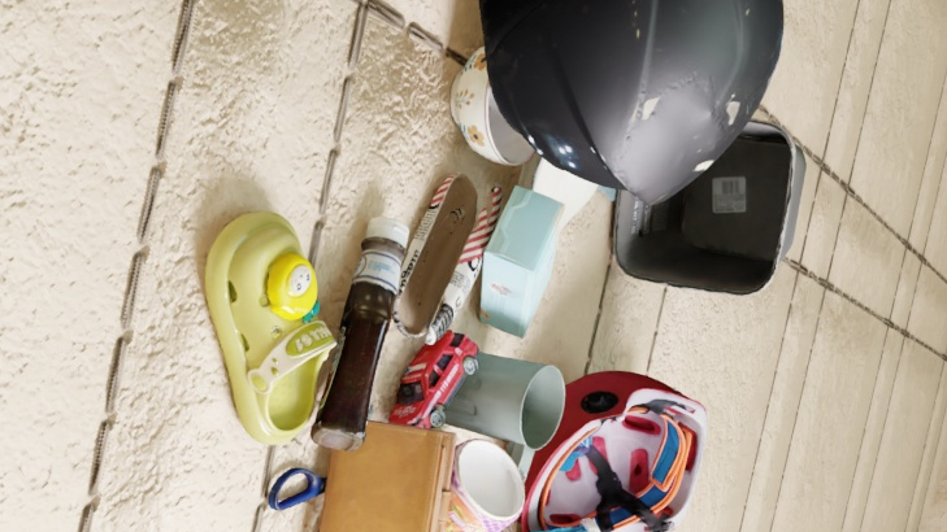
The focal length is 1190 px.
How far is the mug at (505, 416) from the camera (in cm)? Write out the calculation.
Opposite edges: (466, 377), (555, 434)
True size ≈ 10.2 cm
Size in pixels = √((555 − 466)² + (434 − 377)²) = 106 px
Distance from the camera = focal length × true size ÷ size in pixels = 1190 × 10.2 ÷ 106 = 114.5 cm
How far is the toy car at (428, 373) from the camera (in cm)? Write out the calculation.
Opposite edges: (463, 333), (403, 425)
True size ≈ 10.1 cm
Size in pixels = √((463 − 403)² + (425 − 333)²) = 110 px
Distance from the camera = focal length × true size ÷ size in pixels = 1190 × 10.1 ÷ 110 = 109.3 cm
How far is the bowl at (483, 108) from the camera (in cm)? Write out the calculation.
Opposite edges: (469, 57), (522, 165)
True size ≈ 10.9 cm
Size in pixels = √((522 − 469)² + (165 − 57)²) = 120 px
Distance from the camera = focal length × true size ÷ size in pixels = 1190 × 10.9 ÷ 120 = 108.1 cm
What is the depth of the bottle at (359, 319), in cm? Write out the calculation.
Opposite edges: (395, 219), (333, 449)
True size ≈ 19.8 cm
Size in pixels = √((395 − 333)² + (449 − 219)²) = 238 px
Distance from the camera = focal length × true size ÷ size in pixels = 1190 × 19.8 ÷ 238 = 99.0 cm
